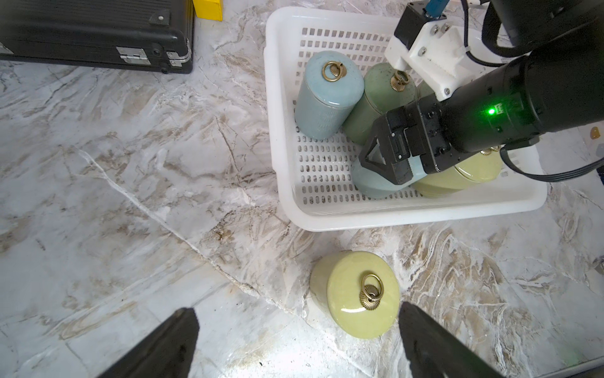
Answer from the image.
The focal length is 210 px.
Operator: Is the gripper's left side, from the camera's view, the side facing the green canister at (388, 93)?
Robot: no
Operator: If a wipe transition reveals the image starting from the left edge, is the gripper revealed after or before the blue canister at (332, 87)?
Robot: before
